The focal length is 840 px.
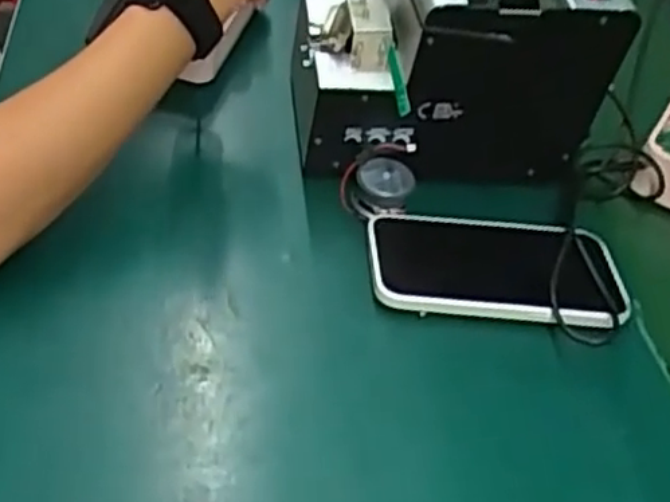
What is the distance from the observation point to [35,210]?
1.539ft

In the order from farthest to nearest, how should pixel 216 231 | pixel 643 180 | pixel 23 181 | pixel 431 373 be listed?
pixel 643 180 > pixel 216 231 > pixel 431 373 > pixel 23 181

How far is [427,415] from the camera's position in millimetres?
500

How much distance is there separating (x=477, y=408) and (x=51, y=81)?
306 millimetres

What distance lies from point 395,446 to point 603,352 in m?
0.139

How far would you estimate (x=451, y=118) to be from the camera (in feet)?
1.885

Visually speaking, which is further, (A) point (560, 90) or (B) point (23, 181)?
(A) point (560, 90)

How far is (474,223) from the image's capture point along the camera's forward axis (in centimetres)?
59.4

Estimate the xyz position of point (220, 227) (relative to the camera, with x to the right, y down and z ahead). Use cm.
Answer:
(-8.1, -1.6, 59.1)

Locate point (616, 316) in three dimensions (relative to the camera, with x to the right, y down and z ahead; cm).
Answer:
(15.9, 3.6, 55.4)

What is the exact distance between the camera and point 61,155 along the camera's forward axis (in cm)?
45.9

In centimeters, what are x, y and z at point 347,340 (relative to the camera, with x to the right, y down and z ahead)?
(0.4, 5.3, 53.0)

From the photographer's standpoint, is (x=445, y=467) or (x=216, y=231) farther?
(x=216, y=231)

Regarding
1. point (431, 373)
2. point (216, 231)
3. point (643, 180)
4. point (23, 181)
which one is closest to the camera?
point (23, 181)

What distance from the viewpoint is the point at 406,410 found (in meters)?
0.502

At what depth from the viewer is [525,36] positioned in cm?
52.4

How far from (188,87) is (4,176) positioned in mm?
229

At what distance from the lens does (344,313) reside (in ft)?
1.782

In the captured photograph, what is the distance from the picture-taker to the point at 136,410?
47.0cm

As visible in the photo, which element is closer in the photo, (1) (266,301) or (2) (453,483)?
(2) (453,483)

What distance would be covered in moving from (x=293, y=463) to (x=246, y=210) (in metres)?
0.196

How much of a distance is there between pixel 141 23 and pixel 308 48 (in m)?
0.149

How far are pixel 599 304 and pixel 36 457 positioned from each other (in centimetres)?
33.9
